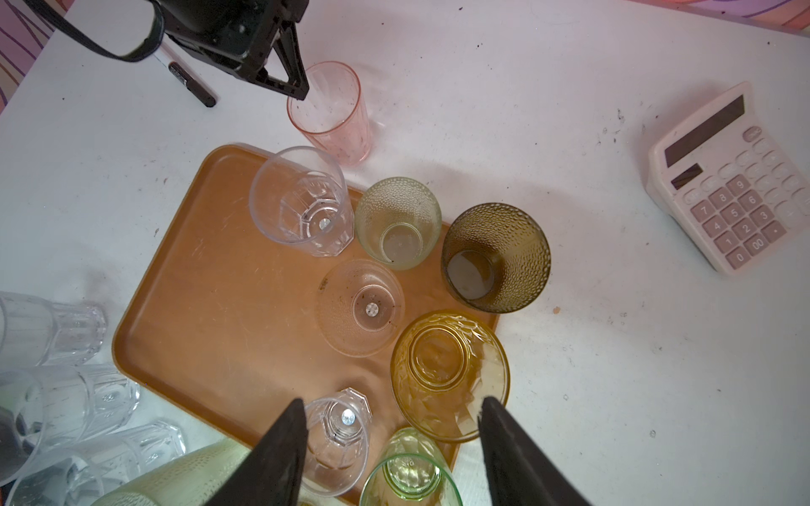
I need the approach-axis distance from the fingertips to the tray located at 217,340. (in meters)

0.178 meters.

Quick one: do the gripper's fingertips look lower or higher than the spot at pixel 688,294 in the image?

Lower.

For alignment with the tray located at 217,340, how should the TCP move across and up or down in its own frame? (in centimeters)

Left 18.3 centimeters; down 13.3 centimeters.

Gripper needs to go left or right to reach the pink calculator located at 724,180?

Right.

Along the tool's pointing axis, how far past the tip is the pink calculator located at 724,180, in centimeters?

21.0 centimeters.

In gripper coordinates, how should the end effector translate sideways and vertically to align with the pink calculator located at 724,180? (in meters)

Right 0.330 meters; up 0.022 meters.

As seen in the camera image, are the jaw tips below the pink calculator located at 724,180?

Yes.

